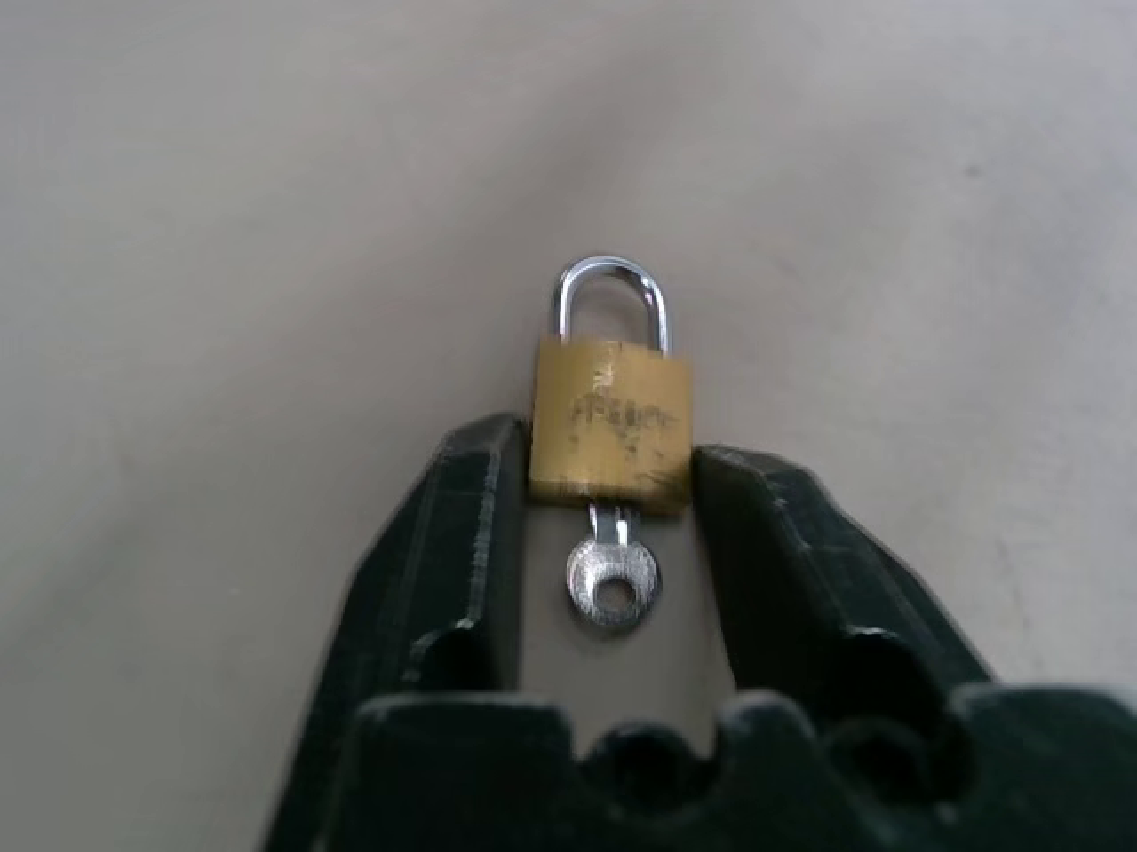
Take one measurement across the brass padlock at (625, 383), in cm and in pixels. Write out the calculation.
Actual span ≈ 2.3 cm
Endpoints: (537, 378), (689, 388)
Span in the image = sqrt((689 - 537)^2 + (388 - 378)^2) = 152 px
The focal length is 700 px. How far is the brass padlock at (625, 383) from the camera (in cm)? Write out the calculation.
Distance from the camera = focal length * actual span / span in the image = 700 * 2.3 / 152 = 10.6 cm
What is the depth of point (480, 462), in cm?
8.6
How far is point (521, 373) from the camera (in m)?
0.105
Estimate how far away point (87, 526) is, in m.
0.089
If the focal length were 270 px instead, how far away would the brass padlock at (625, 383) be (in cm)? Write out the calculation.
Distance from the camera = focal length * actual span / span in the image = 270 * 2.3 / 152 = 4.1 cm
